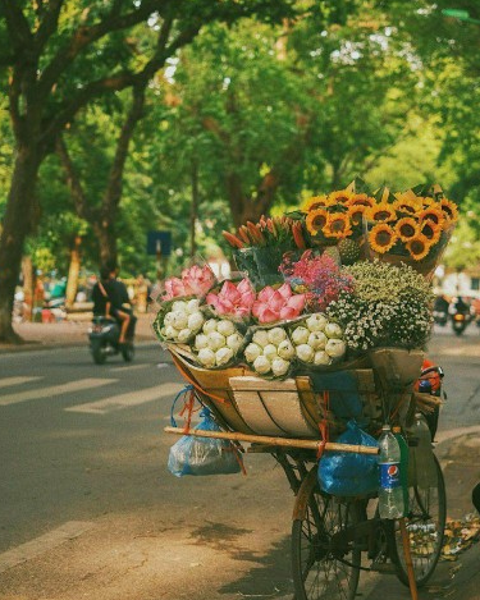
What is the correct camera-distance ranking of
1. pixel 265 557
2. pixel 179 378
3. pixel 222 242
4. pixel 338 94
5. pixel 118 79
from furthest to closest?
pixel 222 242, pixel 338 94, pixel 118 79, pixel 179 378, pixel 265 557

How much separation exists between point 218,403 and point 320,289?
71 cm

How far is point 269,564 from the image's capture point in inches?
310

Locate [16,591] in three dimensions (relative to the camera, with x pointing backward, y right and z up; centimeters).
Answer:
(-682, -111, -144)

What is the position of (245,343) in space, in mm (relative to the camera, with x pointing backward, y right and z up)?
(-6003, 22, -190)

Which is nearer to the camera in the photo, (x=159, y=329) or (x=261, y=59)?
(x=159, y=329)

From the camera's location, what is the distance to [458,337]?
5203cm

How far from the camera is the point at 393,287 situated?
6.07m

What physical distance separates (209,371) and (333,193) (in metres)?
1.12

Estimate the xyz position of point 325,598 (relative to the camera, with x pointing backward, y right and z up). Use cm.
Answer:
(-633, 39, -137)

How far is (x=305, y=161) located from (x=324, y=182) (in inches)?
394

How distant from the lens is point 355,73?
1626 inches

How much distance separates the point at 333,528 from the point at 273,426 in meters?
0.65

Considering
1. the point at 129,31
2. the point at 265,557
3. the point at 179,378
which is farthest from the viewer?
the point at 129,31

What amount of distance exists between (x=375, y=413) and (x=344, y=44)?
35973 millimetres

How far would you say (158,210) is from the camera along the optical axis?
64.5 meters

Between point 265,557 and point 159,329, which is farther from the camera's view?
point 265,557

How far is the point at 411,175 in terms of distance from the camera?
7307 cm

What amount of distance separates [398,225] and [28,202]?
23.3 meters

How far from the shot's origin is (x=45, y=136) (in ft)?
94.8

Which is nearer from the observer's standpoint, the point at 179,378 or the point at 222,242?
the point at 179,378

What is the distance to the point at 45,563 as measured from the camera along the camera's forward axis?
7.53 meters

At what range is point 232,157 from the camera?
43.5 metres
